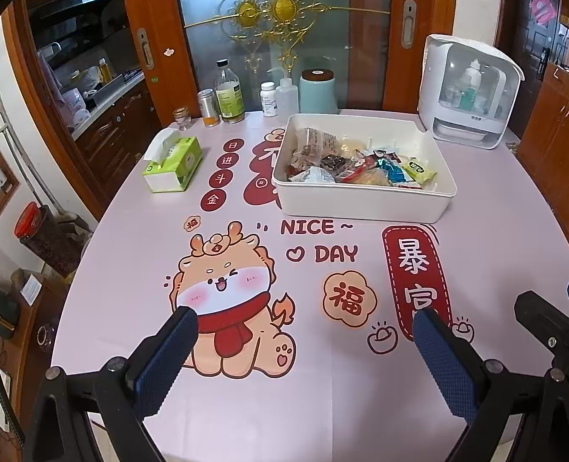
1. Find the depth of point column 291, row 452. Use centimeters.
I'd estimate 23.9 cm.
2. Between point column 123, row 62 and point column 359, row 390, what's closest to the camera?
Point column 359, row 390 is nearer.
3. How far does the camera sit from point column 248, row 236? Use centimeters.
About 45.7 cm.
